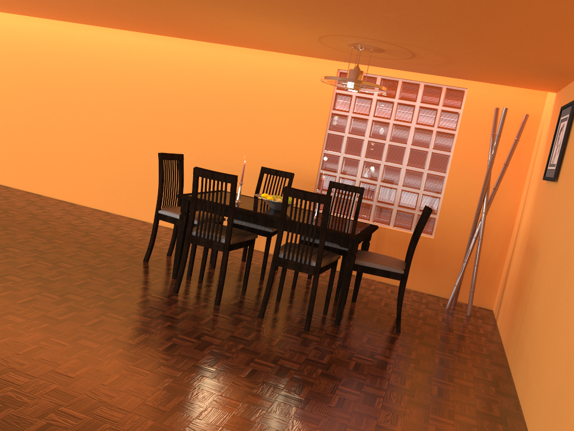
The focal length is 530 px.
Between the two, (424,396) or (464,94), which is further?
(464,94)

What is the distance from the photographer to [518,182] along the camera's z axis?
4.15 meters

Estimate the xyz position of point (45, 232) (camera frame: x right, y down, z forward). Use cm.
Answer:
(-188, 13, 411)

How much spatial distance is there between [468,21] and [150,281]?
239cm

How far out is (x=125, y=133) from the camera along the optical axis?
5167 millimetres

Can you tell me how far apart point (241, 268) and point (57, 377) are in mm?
2140

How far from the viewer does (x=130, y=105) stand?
16.8 feet

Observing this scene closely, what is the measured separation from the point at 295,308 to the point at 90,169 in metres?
2.99

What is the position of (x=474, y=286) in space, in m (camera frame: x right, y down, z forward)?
(1.43, 0.54, 3.99)

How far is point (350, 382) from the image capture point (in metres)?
2.50

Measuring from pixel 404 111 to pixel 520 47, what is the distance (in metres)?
1.83

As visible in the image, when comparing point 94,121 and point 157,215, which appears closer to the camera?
point 157,215

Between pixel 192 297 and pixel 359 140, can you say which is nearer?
pixel 192 297

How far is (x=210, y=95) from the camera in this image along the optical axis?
16.0 feet

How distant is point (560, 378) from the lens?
204cm

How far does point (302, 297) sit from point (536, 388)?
5.47 feet

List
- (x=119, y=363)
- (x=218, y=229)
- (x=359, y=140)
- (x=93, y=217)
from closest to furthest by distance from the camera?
1. (x=119, y=363)
2. (x=218, y=229)
3. (x=359, y=140)
4. (x=93, y=217)

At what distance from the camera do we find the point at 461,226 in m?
4.31

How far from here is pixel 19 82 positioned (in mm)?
5489

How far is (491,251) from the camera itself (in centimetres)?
425

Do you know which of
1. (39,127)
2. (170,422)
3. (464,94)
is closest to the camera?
(170,422)

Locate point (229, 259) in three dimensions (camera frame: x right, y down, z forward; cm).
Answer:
(-47, 37, 433)

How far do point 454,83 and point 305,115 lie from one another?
4.13 feet
